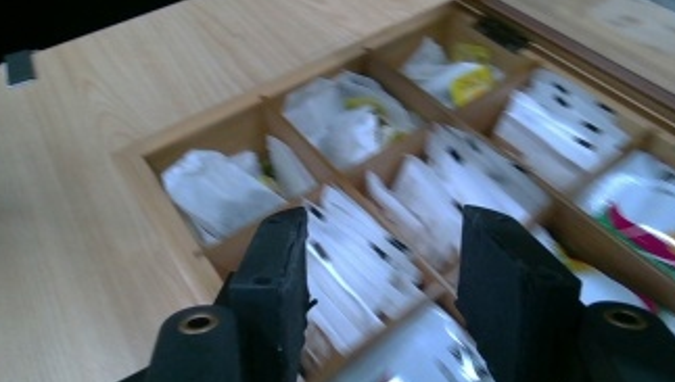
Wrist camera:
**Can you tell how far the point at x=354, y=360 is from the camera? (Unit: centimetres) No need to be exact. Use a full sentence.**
The range from the camera to the point at x=354, y=360 is 16 centimetres.

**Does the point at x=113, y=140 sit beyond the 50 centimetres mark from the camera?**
nope

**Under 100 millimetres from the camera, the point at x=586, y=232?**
nope

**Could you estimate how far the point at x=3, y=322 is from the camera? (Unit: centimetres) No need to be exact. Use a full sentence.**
The z-distance from the camera to the point at x=3, y=322 is 25 centimetres.

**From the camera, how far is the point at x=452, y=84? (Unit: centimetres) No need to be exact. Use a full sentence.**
The point at x=452, y=84 sits 27 centimetres from the camera.

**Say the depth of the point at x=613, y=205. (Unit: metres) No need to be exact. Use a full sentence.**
The camera sees the point at x=613, y=205 at a depth of 0.20 metres.

